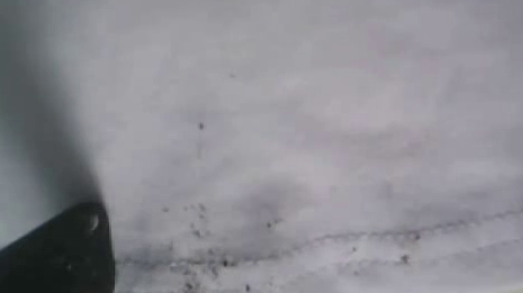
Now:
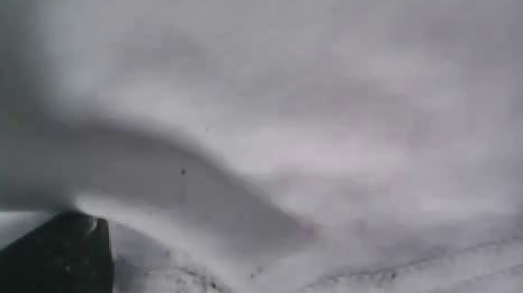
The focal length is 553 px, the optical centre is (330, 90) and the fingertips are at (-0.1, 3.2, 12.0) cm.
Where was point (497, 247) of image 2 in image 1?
out of view
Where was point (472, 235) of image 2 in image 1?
[499, 202]
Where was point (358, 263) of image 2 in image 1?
[380, 223]
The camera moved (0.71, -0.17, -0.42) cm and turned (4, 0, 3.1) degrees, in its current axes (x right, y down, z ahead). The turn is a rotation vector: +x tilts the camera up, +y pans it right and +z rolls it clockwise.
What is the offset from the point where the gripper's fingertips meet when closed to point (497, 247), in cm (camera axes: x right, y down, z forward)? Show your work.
Same point in image 1: out of view, so can't triangulate
Estimated depth: about 12.4 cm
Right of the camera = (x - centre x) * depth / focal length = (497 - 330) * 12.4 / 553 = 3.7 cm
Down from the camera = (y - centre y) * depth / focal length = (247 - 90) * 12.4 / 553 = 3.5 cm
From the fingertips = (right, down, depth) - fingertips = (3.7, 3.5, 12.4) - (-0.1, 3.2, 12.0) = (3.8, 0.3, 0.4) cm
Is that point where the fingertips would close? maybe
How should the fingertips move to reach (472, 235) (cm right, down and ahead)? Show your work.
Same point in image 1: (499, 202)
Lens distortion: small
With the camera's turn undone = (499, 202) rotated by (-4, 0, -3.1) degrees = (509, 233)
Parallax in x = 509 - 472 = 37 px
Pixels from centre = 509 - 330 = 179 px
Depth = (focal length * move right - pixels from centre * move ahead) / parallax = (553 * 0.71 - 179 * (-0.42)) / 37 = (392.63 - (-75.18)) / 37 = 467.81 / 37 = 12.6 cm
Right of the camera = (x - centre x) * depth / focal length = (472 - 330) * 12.6 / 553 = 3.2 cm
Down from the camera = (y - centre y) * depth / focal length = (235 - 90) * 12.6 / 553 = 3.3 cm
From the fingertips = (right, down, depth) - fingertips = (3.2, 3.3, 12.6) - (-0.1, 3.2, 12.0) = (3.3, 0.1, 0.6) cm
Is that point where the fingertips would close? maybe
